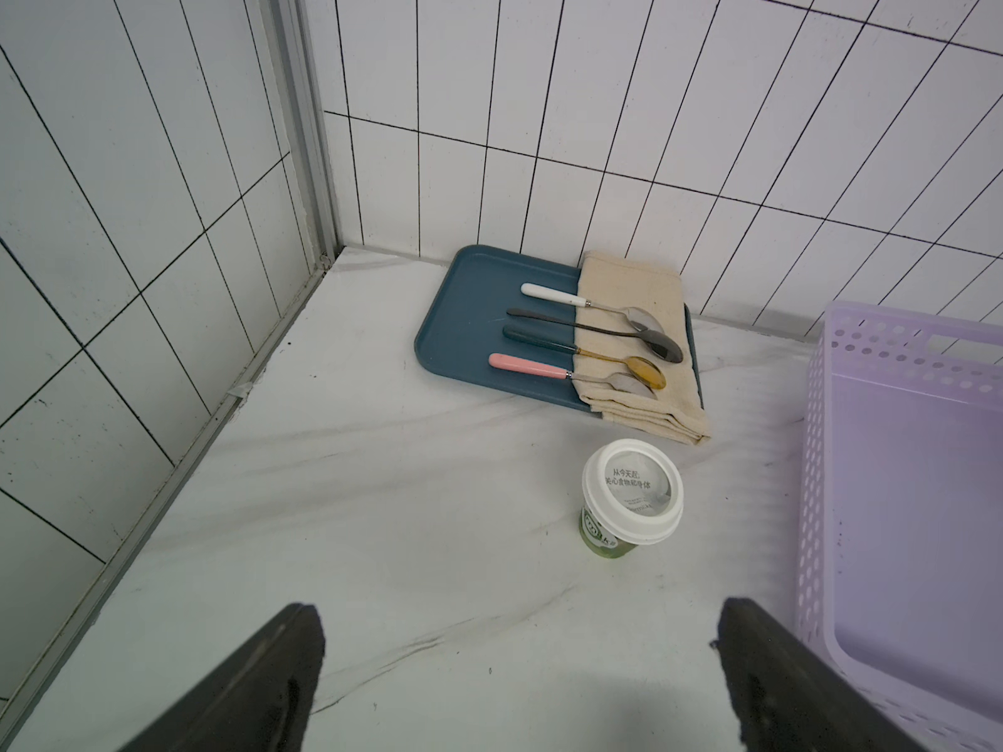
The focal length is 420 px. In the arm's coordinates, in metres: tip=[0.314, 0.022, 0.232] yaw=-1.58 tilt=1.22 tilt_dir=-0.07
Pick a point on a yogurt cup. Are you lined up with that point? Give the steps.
Yogurt cup: at (630, 515)
Where the gripper would land if it went straight down: (442, 727)
Gap right in the picture ≈ 0.109 m
Gap up in the picture ≈ 0.098 m
Picture right, in the arm's axes = (cos(yaw), sin(yaw)) = (cos(-1.58), sin(-1.58)) = (-0.009, -1.000)
Picture up, in the arm's axes = (-sin(yaw), cos(yaw)) = (1.000, -0.009)
Move = gap right × picture right + gap up × picture up = 0.109 × (-0.009, -1.000) + 0.098 × (1.000, -0.009) = (0.097, -0.110) m
Target = tip + move = (0.314, 0.022) + (0.097, -0.110) = (0.411, -0.088) m
Distance to move = √(0.097² + (-0.110)²) = 0.147 m
Lined up (within 0.02 m)? 0.147 ≥ 0.02, so no
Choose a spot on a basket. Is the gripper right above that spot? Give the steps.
Basket: at (944, 581)
Where the gripper would land if it went straight down: (442, 727)
Gap right in the picture ≈ 0.386 m
Gap up in the picture ≈ 0.087 m
Picture right, in the arm's axes = (cos(yaw), sin(yaw)) = (cos(-1.58), sin(-1.58)) = (-0.009, -1.000)
Picture up, in the arm's axes = (-sin(yaw), cos(yaw)) = (1.000, -0.009)
Move = gap right × picture right + gap up × picture up = 0.386 × (-0.009, -1.000) + 0.087 × (1.000, -0.009) = (0.084, -0.387) m
Target = tip + move = (0.314, 0.022) + (0.084, -0.387) = (0.398, -0.365) m
Distance to move = √(0.084² + (-0.387)²) = 0.396 m
Lined up (within 0.02 m)? 0.396 ≥ 0.02, so no
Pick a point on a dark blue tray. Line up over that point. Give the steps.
Dark blue tray: at (459, 338)
Where the gripper would land if it went straight down: (442, 727)
Gap right in the picture ≈ -0.012 m, after correcting for the viewing angle (in raw pixels, the point is right of the landing spot)
Gap up in the picture ≈ 0.319 m
Picture right, in the arm's axes = (cos(yaw), sin(yaw)) = (cos(-1.58), sin(-1.58)) = (-0.009, -1.000)
Picture up, in the arm's axes = (-sin(yaw), cos(yaw)) = (1.000, -0.009)
Move = gap right × picture right + gap up × picture up = -0.012 × (-0.009, -1.000) + 0.319 × (1.000, -0.009) = (0.319, 0.009) m
Target = tip + move = (0.314, 0.022) + (0.319, 0.009) = (0.633, 0.031) m
Distance to move = √(0.319² + 0.009²) = 0.319 m
Already lined up (within 0.02 m)? 0.319 ≥ 0.02, so no
